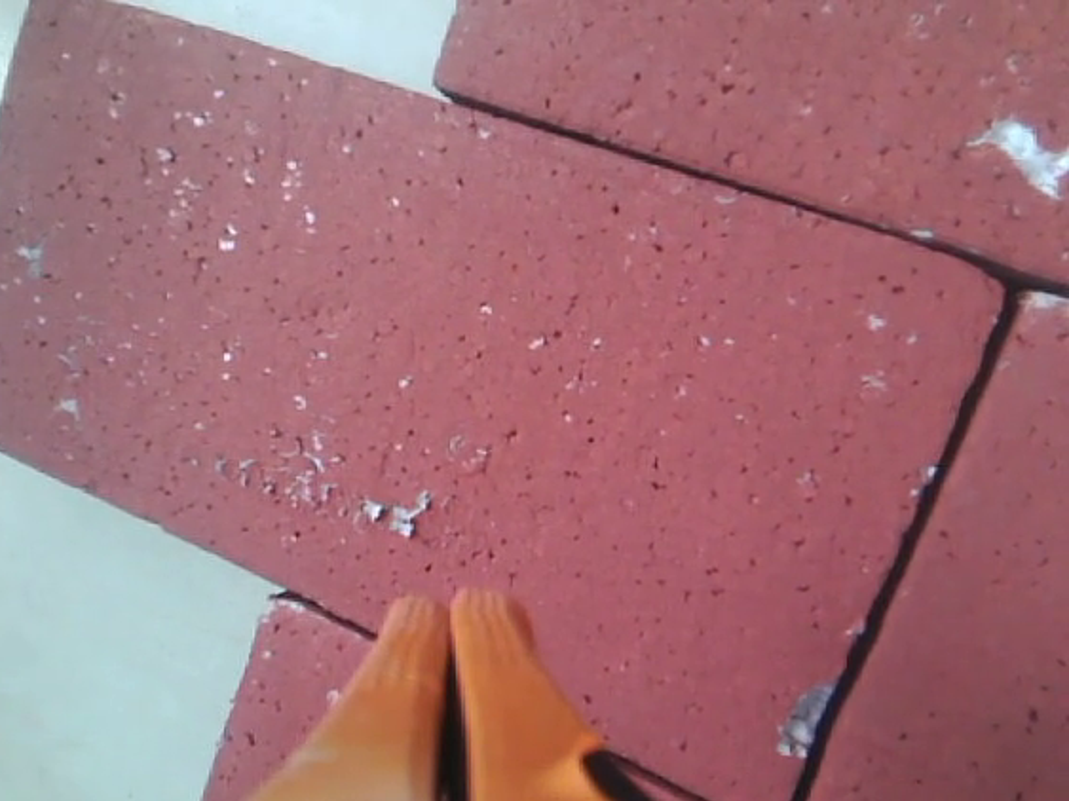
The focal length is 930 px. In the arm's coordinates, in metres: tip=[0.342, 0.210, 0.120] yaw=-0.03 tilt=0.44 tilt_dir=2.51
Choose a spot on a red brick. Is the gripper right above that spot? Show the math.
Red brick: pixel (940, 798)
Where the gripper would land: (596, 526)
Error right in the image ≈ 0.068 m
Error up in the image ≈ -0.045 m
Image right, in the arm's axes = (cos(yaw), sin(yaw)) = (cos(-0.03), sin(-0.03)) = (1.000, -0.030)
Image up, in the arm's axes = (-sin(yaw), cos(yaw)) = (0.030, 1.000)
Move = error right × image right + error up × image up = 0.068 × (1.000, -0.030) + (-0.045) × (0.030, 1.000) = (0.067, -0.047) m
Goal = tip + move = (0.342, 0.210) + (0.067, -0.047) = (0.409, 0.163) m
Length of the move = √(0.067² + (-0.047)²) = 0.082 m
Lined up (within 0.02 m)? 0.082 ≥ 0.02, so no
